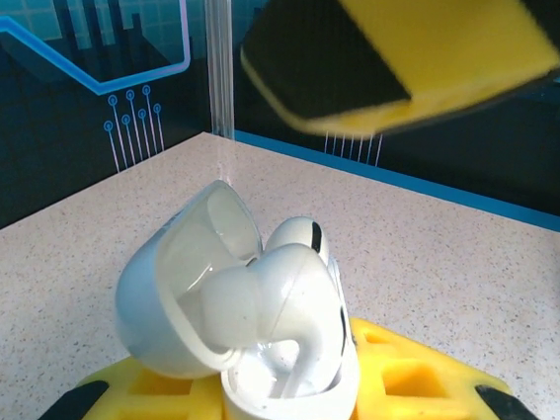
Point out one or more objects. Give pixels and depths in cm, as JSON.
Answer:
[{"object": "white charging case", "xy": [284, 403], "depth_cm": 5.3}, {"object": "lid", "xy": [176, 291], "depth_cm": 5.5}]

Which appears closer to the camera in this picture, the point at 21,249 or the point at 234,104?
the point at 21,249

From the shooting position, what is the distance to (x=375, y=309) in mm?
435

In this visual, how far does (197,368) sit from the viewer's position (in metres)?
0.053

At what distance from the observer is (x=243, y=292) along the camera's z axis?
5.9 centimetres

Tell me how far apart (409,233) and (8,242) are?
55.3 centimetres

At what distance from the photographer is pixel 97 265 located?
0.483 metres

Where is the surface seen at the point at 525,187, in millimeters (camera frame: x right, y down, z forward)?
(410, -38, 630)

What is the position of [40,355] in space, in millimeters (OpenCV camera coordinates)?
(-231, 140, 374)

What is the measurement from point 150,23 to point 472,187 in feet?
2.069

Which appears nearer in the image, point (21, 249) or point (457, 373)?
point (457, 373)

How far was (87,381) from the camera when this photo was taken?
63 millimetres

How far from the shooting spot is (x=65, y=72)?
0.553 meters

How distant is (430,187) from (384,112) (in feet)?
2.232

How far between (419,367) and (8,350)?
43.7 cm

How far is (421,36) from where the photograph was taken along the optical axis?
6.0cm

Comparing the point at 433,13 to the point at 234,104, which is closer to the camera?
the point at 433,13

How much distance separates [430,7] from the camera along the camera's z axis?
0.195 feet
